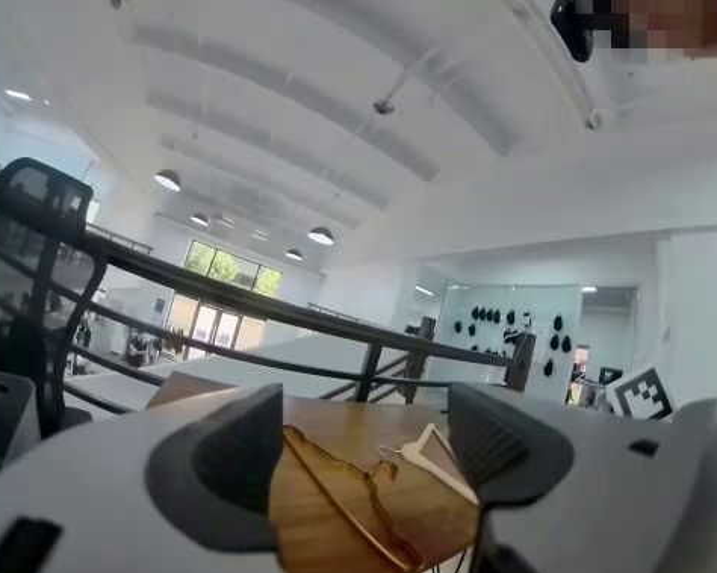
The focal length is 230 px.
Let me check the distance from the surface at <481, 356> to the surface at <407, 144>. I need it in m. Leave out the unit. 3.23
Say the depth of the surface at <490, 111>. I need it in m. Leave out the unit. 2.02
Please determine whether the surface at <259, 76> is closer to the camera than the surface at <481, 356>. (yes/no) no
Looking at this photo, is the surface at <407, 144> or the surface at <513, 157> farther from where the picture was taken? surface at <407, 144>
Checking: how far is the surface at <490, 204> from my camera right now, in m? Leave out the unit. 2.50
